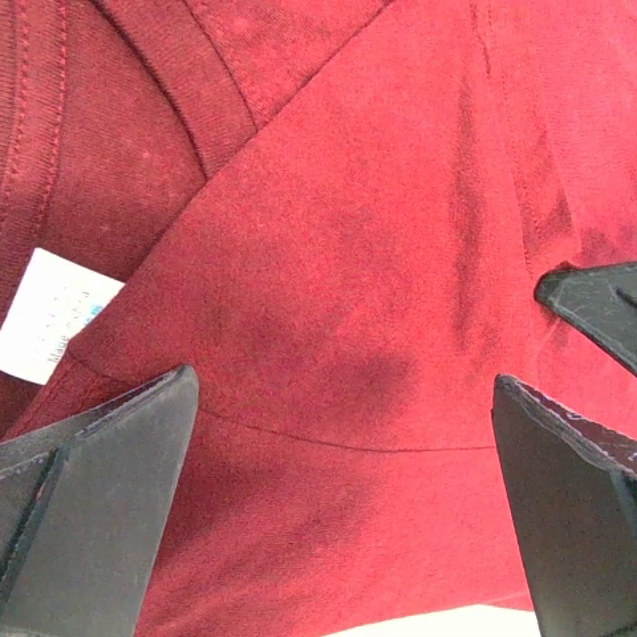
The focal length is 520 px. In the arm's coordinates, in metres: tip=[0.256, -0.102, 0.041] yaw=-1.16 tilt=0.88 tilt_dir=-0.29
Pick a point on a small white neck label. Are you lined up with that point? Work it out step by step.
Small white neck label: at (61, 295)
Going straight down, the gripper lands at: (286, 356)
Error right in the picture ≈ -0.063 m
Error up in the picture ≈ 0.028 m
Picture right, in the arm's axes = (cos(yaw), sin(yaw)) = (cos(-1.16), sin(-1.16)) = (0.399, -0.917)
Picture up, in the arm's axes = (-sin(yaw), cos(yaw)) = (0.917, 0.399)
Move = error right · picture right + error up · picture up = -0.063 · (0.399, -0.917) + 0.028 · (0.917, 0.399) = (0.001, 0.069) m
New position = tip + move = (0.256, -0.102) + (0.001, 0.069) = (0.257, -0.033) m
Distance to move = √(0.001² + 0.069²) = 0.069 m
Lined up (within 0.02 m)? 0.069 ≥ 0.02, so no
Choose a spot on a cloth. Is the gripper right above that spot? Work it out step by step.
Cloth: at (332, 193)
Going straight down, the gripper lands at: (286, 356)
Error right in the picture ≈ 0.016 m
Error up in the picture ≈ 0.053 m
Picture right, in the arm's axes = (cos(yaw), sin(yaw)) = (cos(-1.16), sin(-1.16)) = (0.399, -0.917)
Picture up, in the arm's axes = (-sin(yaw), cos(yaw)) = (0.917, 0.399)
Move = error right · picture right + error up · picture up = 0.016 · (0.399, -0.917) + 0.053 · (0.917, 0.399) = (0.055, 0.006) m
New position = tip + move = (0.256, -0.102) + (0.055, 0.006) = (0.311, -0.096) m
Distance to move = √(0.055² + 0.006²) = 0.055 m
Lined up (within 0.02 m)? 0.055 ≥ 0.02, so no
